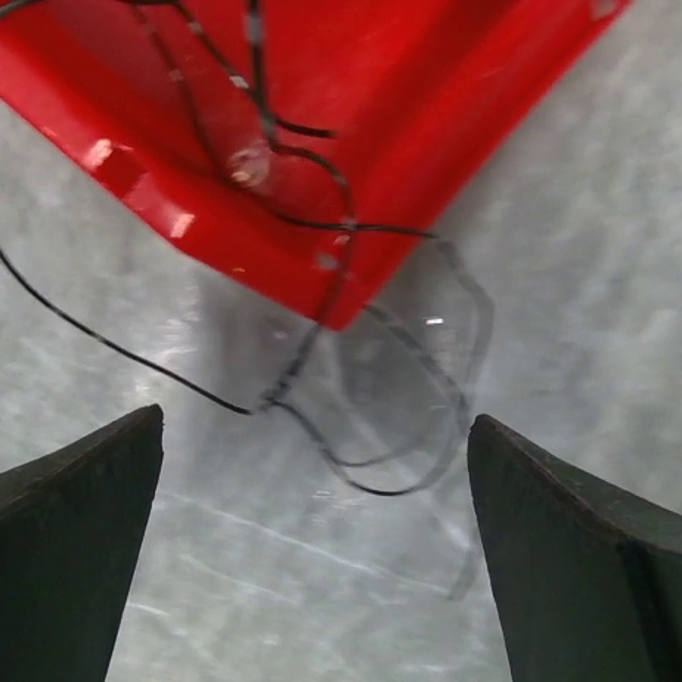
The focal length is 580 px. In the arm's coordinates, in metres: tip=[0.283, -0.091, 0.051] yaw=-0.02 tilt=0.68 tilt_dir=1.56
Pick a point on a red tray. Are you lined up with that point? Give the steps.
Red tray: pixel (355, 55)
Where the gripper would land, going straight down: (322, 385)
Offset right in the picture ≈ 0.010 m
Offset up in the picture ≈ 0.100 m
Picture right, in the arm's axes = (cos(yaw), sin(yaw)) = (cos(-0.02), sin(-0.02)) = (1.000, -0.020)
Picture up, in the arm's axes = (-sin(yaw), cos(yaw)) = (0.020, 1.000)
Move = offset right * picture right + offset up * picture up = 0.010 * (1.000, -0.020) + 0.100 * (0.020, 1.000) = (0.012, 0.100) m
Goal = tip + move = (0.283, -0.091) + (0.012, 0.100) = (0.295, 0.009) m
Length of the move = sqrt(0.012^2 + 0.100^2) = 0.101 m
Lined up (within 0.02 m)? 0.101 >= 0.02, so no
